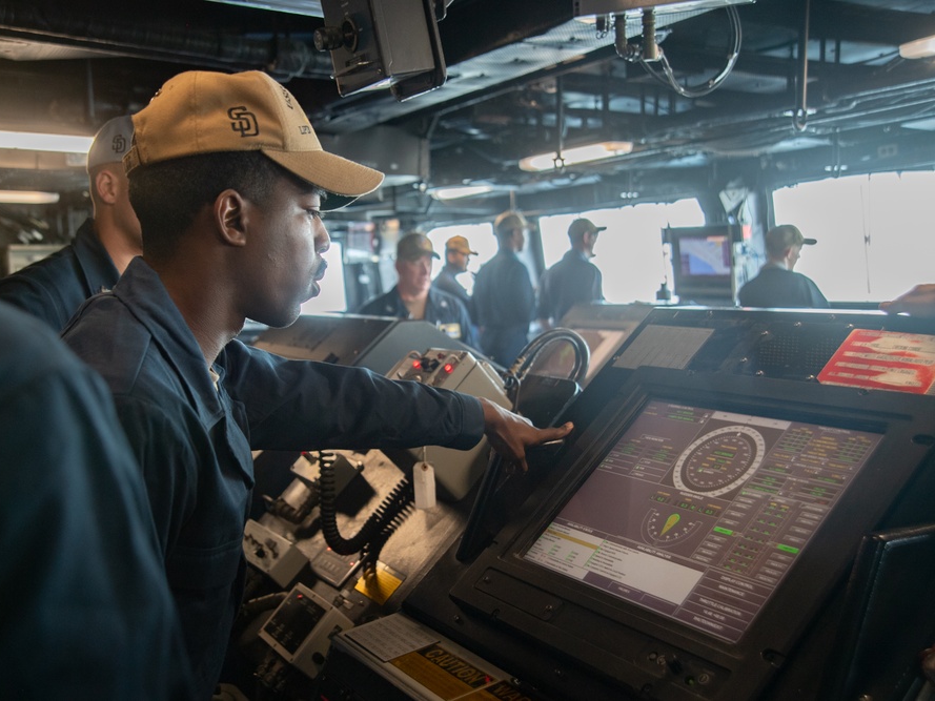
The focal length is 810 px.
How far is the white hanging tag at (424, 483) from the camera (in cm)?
183.8
